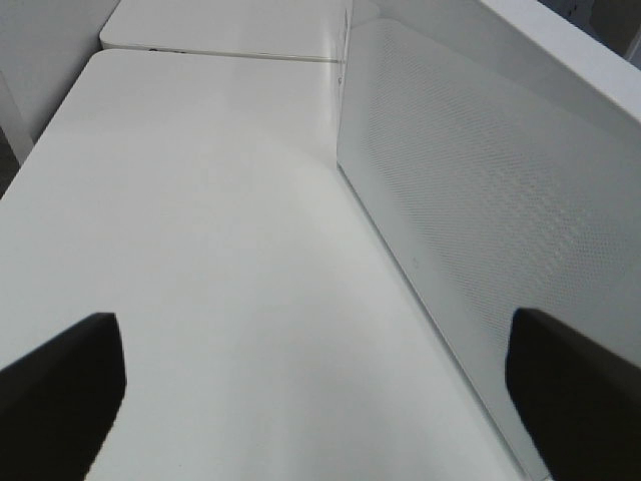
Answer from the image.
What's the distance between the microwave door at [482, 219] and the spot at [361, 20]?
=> 20.6 centimetres
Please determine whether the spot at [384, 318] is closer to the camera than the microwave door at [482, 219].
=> no
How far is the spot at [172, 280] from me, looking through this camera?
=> 43.8 centimetres
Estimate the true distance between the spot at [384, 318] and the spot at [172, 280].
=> 18.7 centimetres
